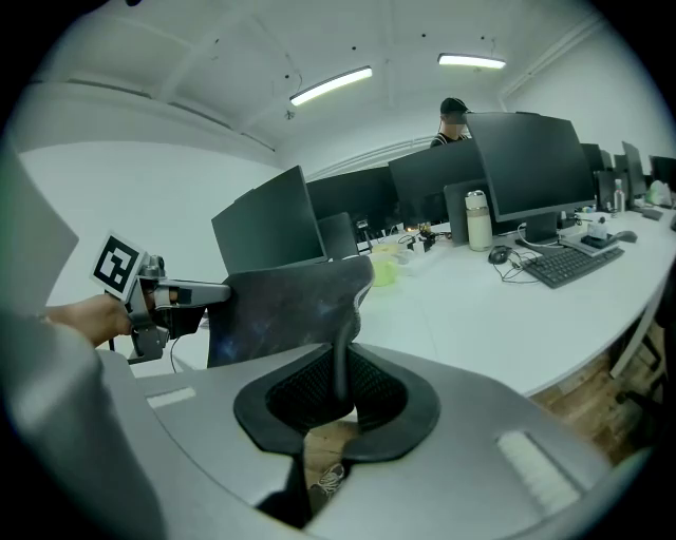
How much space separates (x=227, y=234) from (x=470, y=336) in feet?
2.783

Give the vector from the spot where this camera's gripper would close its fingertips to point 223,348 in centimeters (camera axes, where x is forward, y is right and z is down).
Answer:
(5.2, -13.6, 4.7)

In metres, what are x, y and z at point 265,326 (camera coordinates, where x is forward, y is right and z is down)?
(0.163, -0.082, 0.066)

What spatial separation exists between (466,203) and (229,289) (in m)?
0.706

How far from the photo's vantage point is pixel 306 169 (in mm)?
3206

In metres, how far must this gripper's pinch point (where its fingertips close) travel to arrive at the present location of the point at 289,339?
0.069

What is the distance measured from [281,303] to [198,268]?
203.8 cm

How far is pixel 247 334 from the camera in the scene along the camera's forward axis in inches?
6.36

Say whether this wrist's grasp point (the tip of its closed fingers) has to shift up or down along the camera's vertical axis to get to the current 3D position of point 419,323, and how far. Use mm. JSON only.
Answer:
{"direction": "down", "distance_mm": 54}

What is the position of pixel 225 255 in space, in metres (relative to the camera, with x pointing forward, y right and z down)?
(0.650, -0.530, -0.056)

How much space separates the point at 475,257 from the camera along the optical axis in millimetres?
429

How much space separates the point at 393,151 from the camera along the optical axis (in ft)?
8.671

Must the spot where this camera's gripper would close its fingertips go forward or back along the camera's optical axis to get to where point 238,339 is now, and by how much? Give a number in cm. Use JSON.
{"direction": "forward", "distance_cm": 5.5}

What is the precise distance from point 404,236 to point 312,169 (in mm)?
3107

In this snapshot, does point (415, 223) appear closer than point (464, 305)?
No

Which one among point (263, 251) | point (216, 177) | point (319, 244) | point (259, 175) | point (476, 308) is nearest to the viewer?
point (476, 308)

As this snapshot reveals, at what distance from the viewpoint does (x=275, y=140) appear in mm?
3076

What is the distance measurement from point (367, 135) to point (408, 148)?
2.833ft

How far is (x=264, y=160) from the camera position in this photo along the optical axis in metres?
2.829

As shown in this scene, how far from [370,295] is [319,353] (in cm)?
36.8

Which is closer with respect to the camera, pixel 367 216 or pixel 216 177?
pixel 367 216

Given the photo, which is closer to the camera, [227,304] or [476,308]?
[227,304]

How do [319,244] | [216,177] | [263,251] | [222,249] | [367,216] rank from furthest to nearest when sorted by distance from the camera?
1. [216,177]
2. [367,216]
3. [222,249]
4. [263,251]
5. [319,244]

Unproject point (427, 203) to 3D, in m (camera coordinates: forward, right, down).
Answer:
(0.725, 0.452, -0.333)

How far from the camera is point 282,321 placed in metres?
0.163

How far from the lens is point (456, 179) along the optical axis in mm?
607

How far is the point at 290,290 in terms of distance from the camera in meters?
0.182
